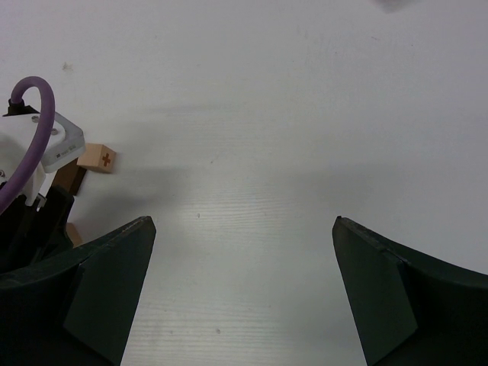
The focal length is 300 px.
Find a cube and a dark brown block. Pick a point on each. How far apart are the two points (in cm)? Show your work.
Cube: at (97, 159), depth ~ 36.4 cm
Dark brown block: at (70, 175), depth ~ 38.1 cm
Gap in the image plane ~ 4.7 cm
Depth gap = 38.1 - 36.4 = 1.7 cm
Total distance = sqrt(gap in the image plane**2 + depth gap**2) = sqrt(4.7**2 + 1.7**2) = 5.0 cm
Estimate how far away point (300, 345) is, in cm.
31.7
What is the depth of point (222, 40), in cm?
41.6
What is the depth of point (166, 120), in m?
0.397
